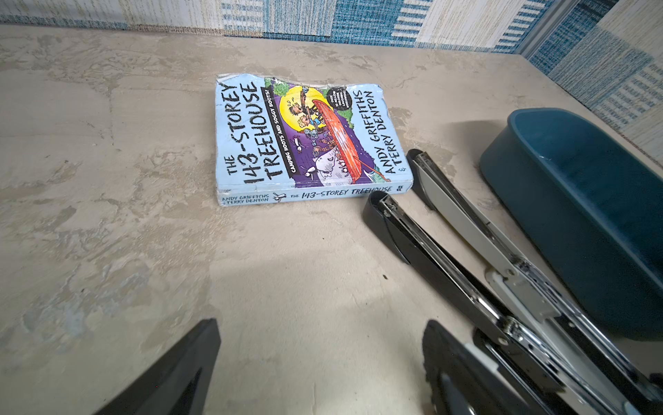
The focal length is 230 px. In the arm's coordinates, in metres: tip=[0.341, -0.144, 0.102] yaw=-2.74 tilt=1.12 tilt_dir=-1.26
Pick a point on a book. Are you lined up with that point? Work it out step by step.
Book: at (307, 141)
Spot straight below the gripper: (294, 356)
Gap right in the image ≈ 0.002 m
Gap up in the image ≈ 0.173 m
Image right, in the arm's axes = (cos(yaw), sin(yaw)) = (cos(-2.74), sin(-2.74)) = (-0.920, -0.391)
Image up, in the arm's axes = (-sin(yaw), cos(yaw)) = (0.391, -0.920)
Move = gap right × image right + gap up × image up = 0.002 × (-0.920, -0.391) + 0.173 × (0.391, -0.920) = (0.066, -0.160) m
New position = tip + move = (0.341, -0.144) + (0.066, -0.160) = (0.407, -0.304) m
Distance to move = √(0.066² + (-0.160)²) = 0.173 m
Lined up (within 0.02 m)? 0.173 ≥ 0.02, so no
